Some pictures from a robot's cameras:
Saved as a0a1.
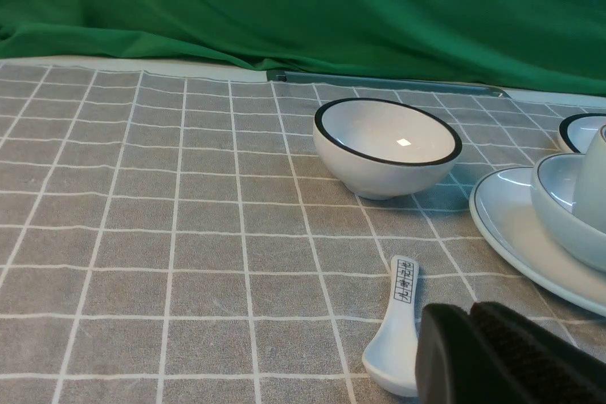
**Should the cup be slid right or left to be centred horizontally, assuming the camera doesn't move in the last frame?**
Left.

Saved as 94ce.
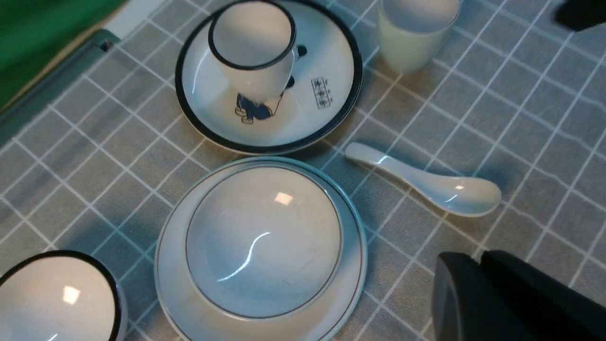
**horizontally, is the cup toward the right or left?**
Right.

